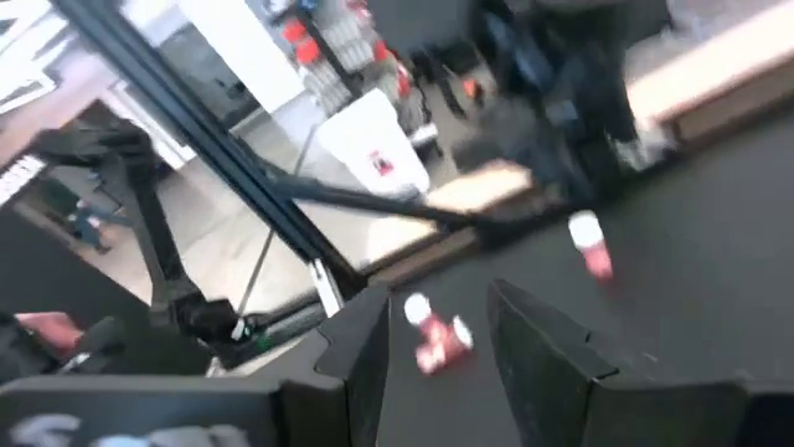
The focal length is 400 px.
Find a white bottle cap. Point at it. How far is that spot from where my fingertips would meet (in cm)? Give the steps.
Where the fingertips would meet: at (437, 294), depth ≈ 10.9 cm
White bottle cap: at (583, 224), depth ≈ 38.3 cm
Ahead = object depth - fingertip depth = 38.3 - 10.9 = 27.4 cm
Right of the fingertips ≈ 16.7 cm
Down from the fingertips ≈ -2.0 cm
Total distance = √(ahead² + right² + down²) = √(27.4² + 16.7² + (-2.0)²) = 32.2 cm
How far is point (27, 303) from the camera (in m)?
1.637
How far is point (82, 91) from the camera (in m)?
4.503
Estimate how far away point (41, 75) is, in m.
4.307
